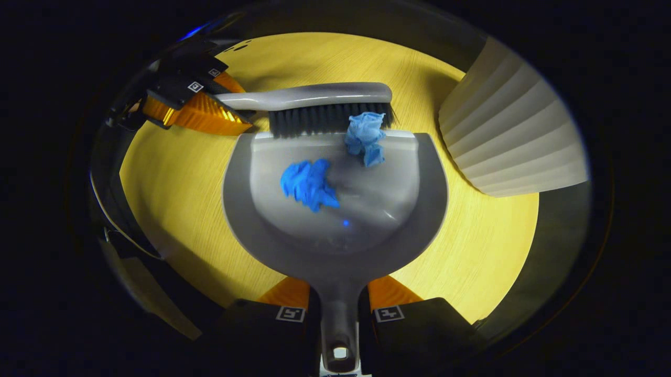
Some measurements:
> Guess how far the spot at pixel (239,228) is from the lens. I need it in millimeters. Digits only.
119
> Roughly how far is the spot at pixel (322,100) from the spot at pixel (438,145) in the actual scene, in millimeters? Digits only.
164
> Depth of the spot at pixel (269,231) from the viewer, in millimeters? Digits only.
146
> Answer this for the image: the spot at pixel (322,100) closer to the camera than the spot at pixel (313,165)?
yes
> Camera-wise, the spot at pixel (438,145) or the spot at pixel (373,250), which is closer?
spot at pixel (373,250)
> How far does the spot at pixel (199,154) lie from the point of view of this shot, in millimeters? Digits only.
182
